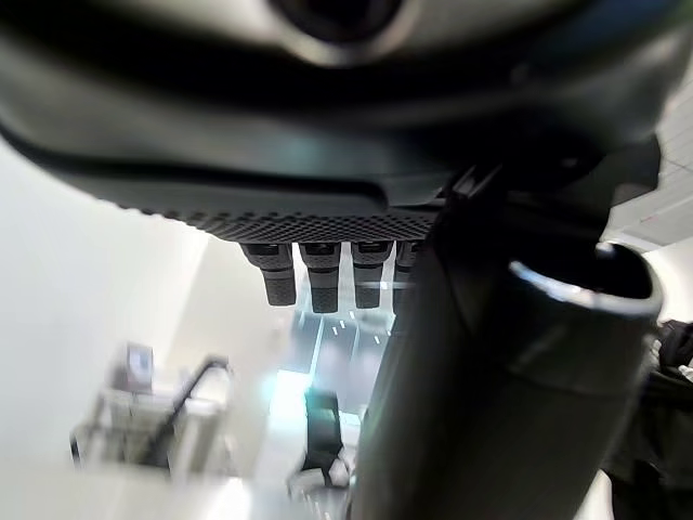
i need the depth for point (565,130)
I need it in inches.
1.9
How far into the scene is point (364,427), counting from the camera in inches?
2.9
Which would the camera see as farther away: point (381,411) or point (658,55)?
point (381,411)
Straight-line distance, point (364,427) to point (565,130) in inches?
2.7
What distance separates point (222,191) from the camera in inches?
2.4
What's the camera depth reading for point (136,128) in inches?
1.9
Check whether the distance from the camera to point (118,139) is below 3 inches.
Yes
